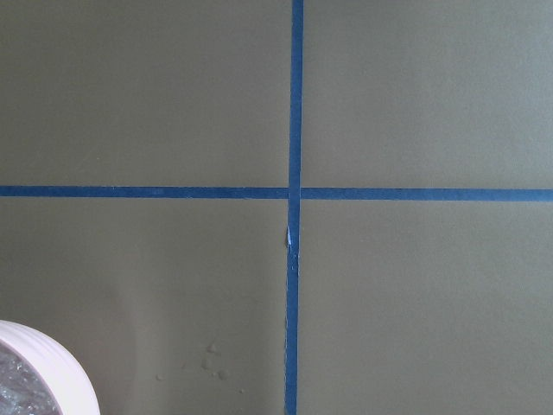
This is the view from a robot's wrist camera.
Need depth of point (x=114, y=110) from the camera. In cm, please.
36.2 centimeters
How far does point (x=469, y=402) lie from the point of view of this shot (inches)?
12.8 inches
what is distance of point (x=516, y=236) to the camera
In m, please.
0.330 meters
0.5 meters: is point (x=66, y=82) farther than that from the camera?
no
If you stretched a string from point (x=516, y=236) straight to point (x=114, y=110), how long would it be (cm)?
36.4 centimeters
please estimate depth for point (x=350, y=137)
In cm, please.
34.4 centimeters
